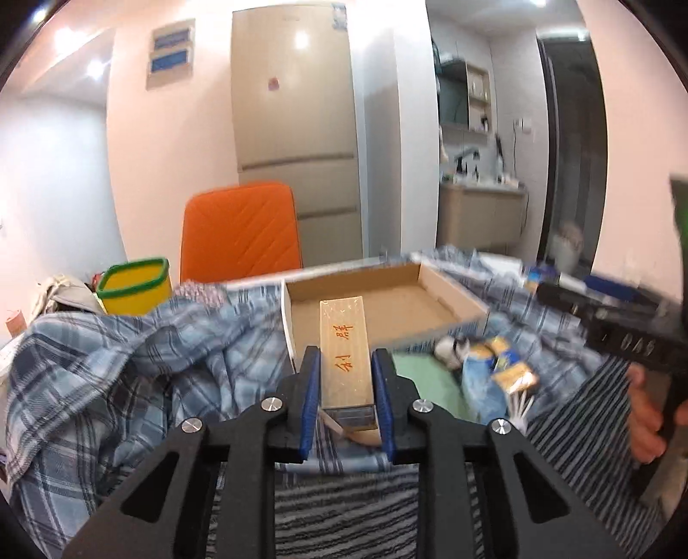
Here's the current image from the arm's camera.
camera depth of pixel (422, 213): 134.5 centimeters
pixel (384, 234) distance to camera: 156.1 centimeters
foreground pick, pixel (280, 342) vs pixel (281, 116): Pixel (280, 342)
